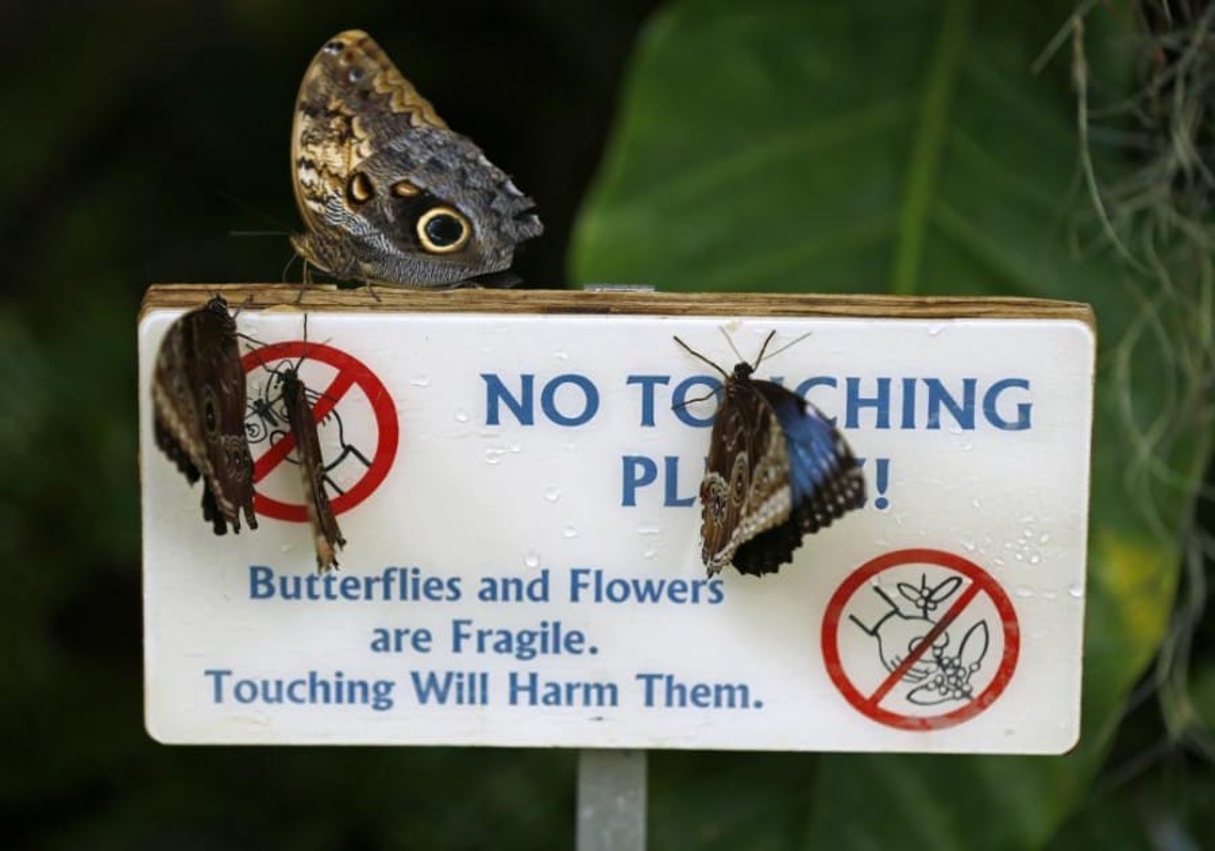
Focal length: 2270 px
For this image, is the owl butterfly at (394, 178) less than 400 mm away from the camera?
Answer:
no
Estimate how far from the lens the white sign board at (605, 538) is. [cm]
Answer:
72.9 cm
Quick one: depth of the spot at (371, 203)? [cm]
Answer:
71.9 cm
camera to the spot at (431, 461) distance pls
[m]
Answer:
0.727 m
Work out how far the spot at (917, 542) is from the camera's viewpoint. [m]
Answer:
0.730 m
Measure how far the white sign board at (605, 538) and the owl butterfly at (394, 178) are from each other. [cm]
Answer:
13.3 cm
